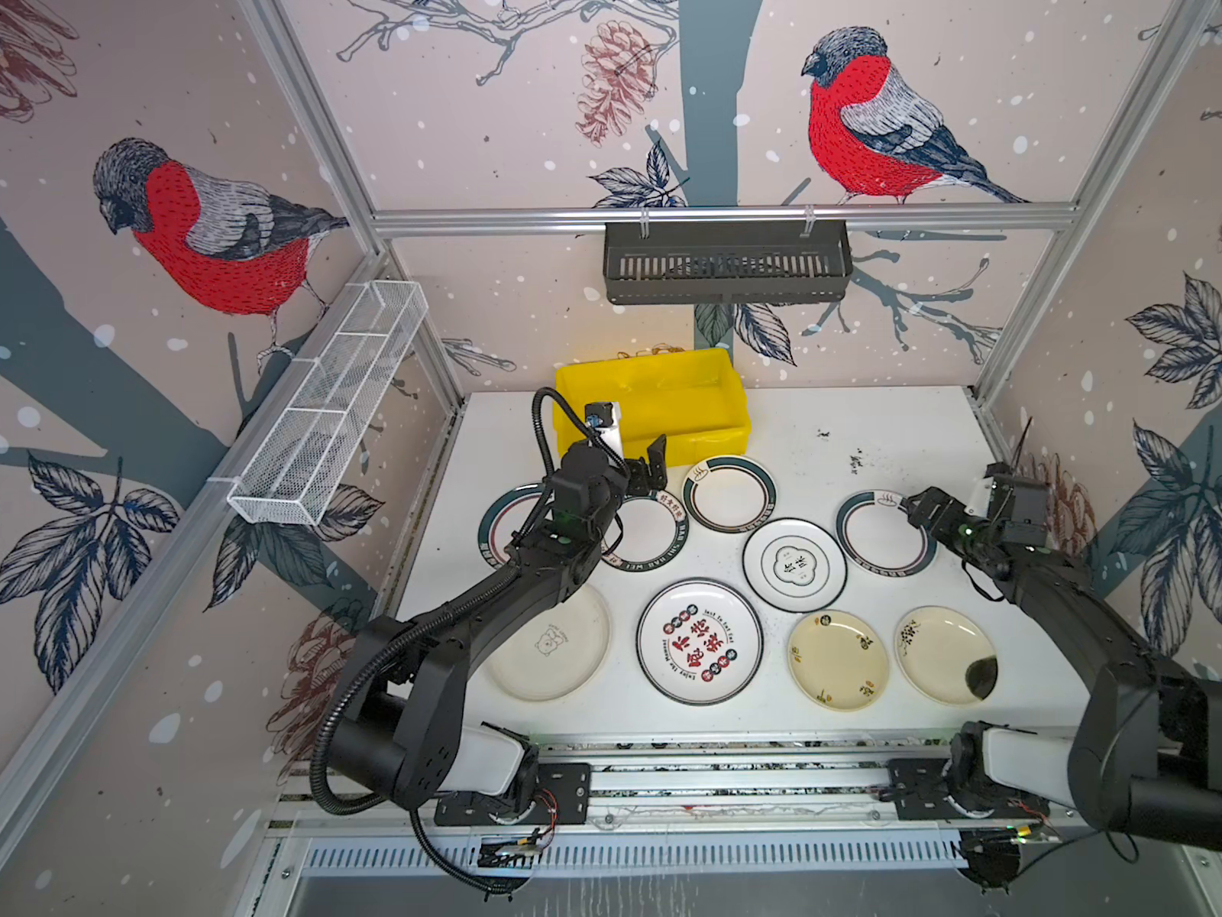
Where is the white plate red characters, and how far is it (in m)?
(699, 641), 0.880 m
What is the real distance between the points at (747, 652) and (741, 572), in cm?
13.6
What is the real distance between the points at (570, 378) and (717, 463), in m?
0.376
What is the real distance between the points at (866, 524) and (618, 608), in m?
0.469
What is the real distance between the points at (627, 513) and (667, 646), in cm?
26.5
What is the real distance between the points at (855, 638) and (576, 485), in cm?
53.4
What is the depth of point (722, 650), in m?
0.871
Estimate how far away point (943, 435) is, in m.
1.179
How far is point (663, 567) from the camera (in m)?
0.956
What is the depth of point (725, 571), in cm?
96.7
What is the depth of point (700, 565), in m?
0.975
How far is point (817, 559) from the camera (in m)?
0.976
